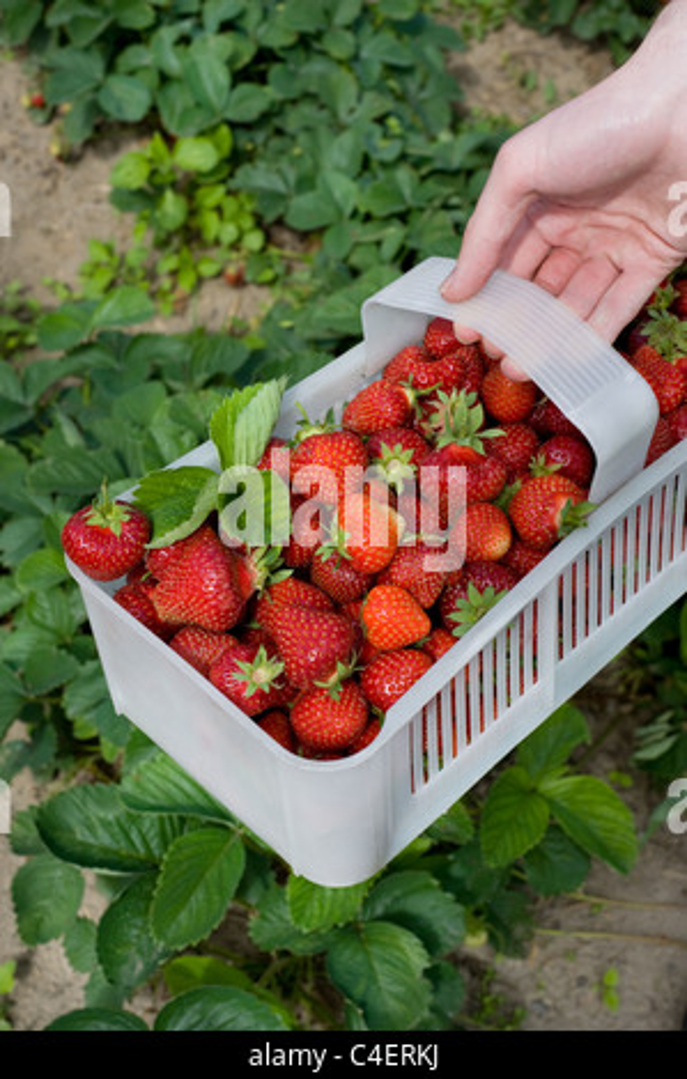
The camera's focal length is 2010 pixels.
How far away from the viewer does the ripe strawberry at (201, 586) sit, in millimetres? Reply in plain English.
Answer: Measured from the camera, the ripe strawberry at (201, 586) is 717 mm away.
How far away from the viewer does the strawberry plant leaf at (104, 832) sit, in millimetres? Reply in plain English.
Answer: Measured from the camera, the strawberry plant leaf at (104, 832) is 856 mm away.
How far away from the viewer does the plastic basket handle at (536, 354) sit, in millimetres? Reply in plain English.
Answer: Measured from the camera, the plastic basket handle at (536, 354) is 742 mm away.
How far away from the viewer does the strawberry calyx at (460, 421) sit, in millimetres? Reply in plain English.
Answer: Measured from the camera, the strawberry calyx at (460, 421) is 770 mm away.
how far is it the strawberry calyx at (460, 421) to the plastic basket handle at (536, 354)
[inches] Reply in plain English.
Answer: The real-world distance between the strawberry calyx at (460, 421) and the plastic basket handle at (536, 354) is approximately 1.8 in.
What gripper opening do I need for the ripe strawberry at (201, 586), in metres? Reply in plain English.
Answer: The span of the ripe strawberry at (201, 586) from edge to edge is 0.035 m.
